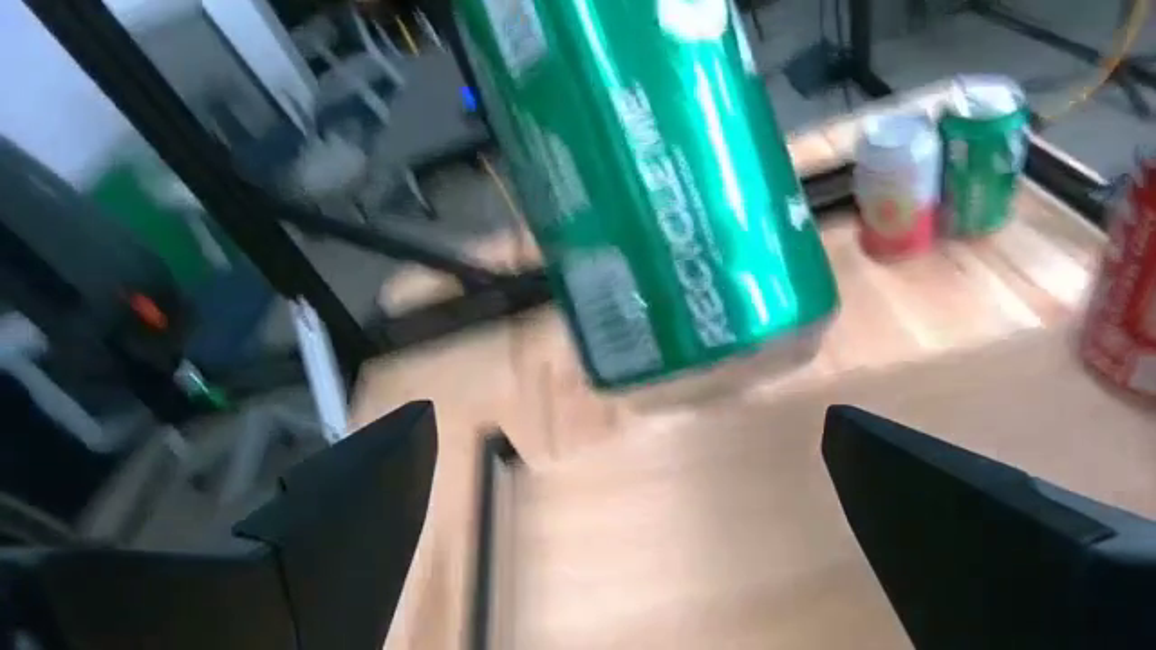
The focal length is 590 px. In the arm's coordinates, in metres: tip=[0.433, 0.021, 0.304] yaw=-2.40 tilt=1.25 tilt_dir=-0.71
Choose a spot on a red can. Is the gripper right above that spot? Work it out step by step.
Red can: pixel (1117, 334)
Where the gripper would land: below the picture
Error right in the picture ~ 0.167 m
Error up in the picture ~ 0.104 m
Picture right, in the arm's axes = (cos(yaw), sin(yaw)) = (cos(-2.40), sin(-2.40)) = (-0.737, -0.675)
Picture up, in the arm's axes = (-sin(yaw), cos(yaw)) = (0.675, -0.737)
Move = error right * picture right + error up * picture up = 0.167 * (-0.737, -0.675) + 0.104 * (0.675, -0.737) = (-0.053, -0.189) m
New position = tip + move = (0.433, 0.021) + (-0.053, -0.189) = (0.380, -0.168) m
Length of the move = sqrt((-0.053)**2 + (-0.189)**2) = 0.196 m
Lined up (within 0.02 m)? 0.196 >= 0.02, so no
